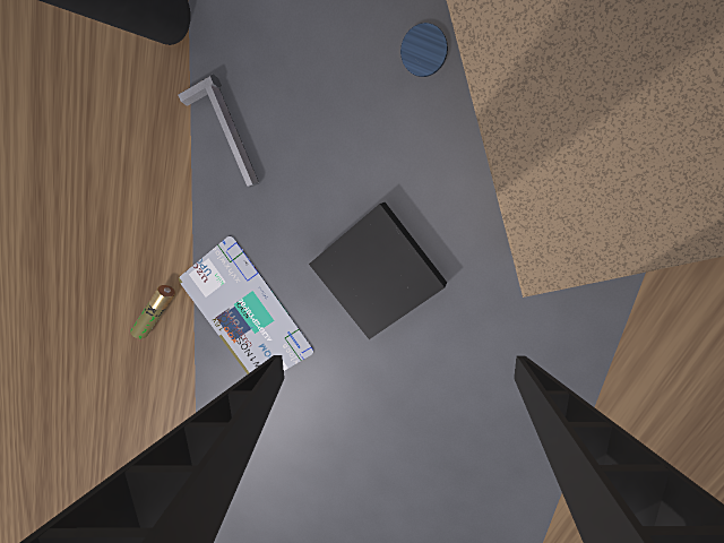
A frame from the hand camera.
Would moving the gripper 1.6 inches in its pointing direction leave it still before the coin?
Yes
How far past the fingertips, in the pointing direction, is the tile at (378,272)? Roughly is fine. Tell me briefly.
The tile at (378,272) is 3 inches ahead.
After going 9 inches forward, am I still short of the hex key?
No
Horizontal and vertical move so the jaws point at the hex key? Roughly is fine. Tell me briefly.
Shift 4 inches left and 3 inches up.
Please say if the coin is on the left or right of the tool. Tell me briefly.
Right!
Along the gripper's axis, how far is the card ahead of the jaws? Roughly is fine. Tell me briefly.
4 inches.
